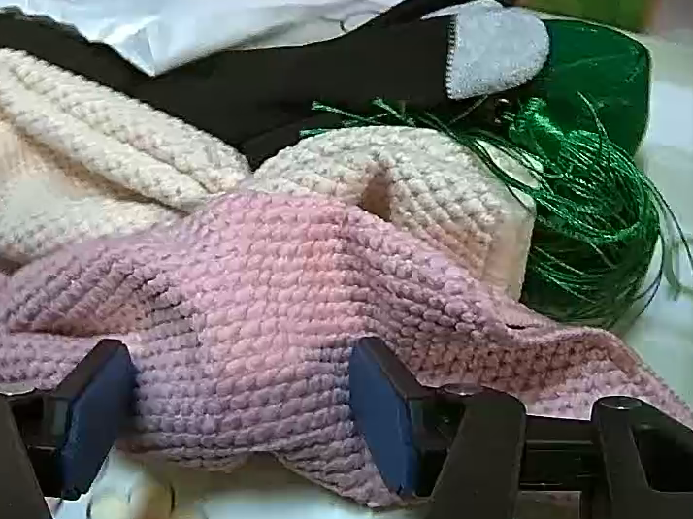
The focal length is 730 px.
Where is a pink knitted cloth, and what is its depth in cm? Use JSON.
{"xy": [242, 308], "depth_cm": 13.9}
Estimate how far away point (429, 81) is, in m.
0.170
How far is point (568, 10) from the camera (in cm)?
25.4
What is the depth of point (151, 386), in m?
0.141
